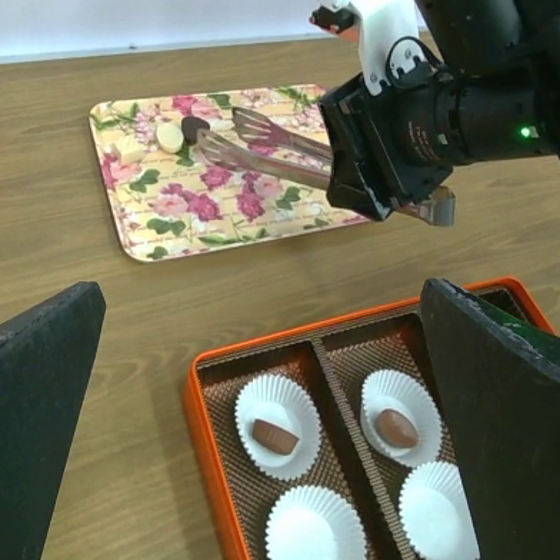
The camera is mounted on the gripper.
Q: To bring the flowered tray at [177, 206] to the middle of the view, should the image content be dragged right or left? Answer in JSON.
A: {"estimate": "right"}
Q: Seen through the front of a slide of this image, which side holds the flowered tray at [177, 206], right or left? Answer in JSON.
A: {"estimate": "left"}
